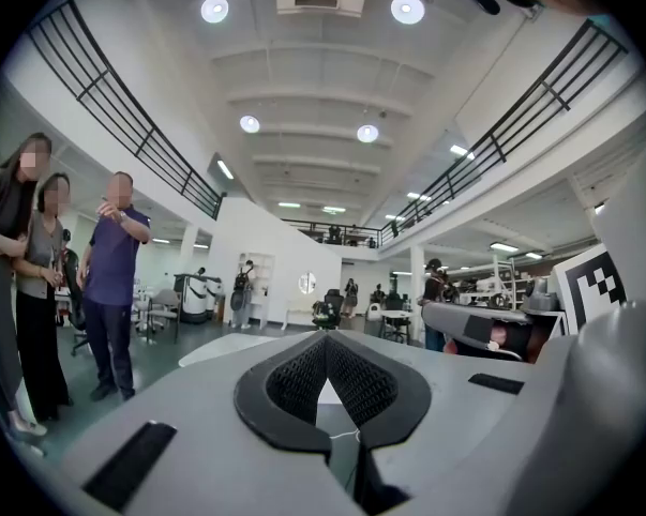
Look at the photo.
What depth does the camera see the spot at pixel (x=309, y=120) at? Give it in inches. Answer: 156
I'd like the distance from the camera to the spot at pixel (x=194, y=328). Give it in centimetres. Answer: 248
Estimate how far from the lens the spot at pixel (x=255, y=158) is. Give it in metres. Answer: 5.38
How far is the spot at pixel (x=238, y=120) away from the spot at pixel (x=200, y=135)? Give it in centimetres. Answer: 153
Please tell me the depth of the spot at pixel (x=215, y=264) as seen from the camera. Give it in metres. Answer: 3.91
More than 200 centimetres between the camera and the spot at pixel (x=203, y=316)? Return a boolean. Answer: True
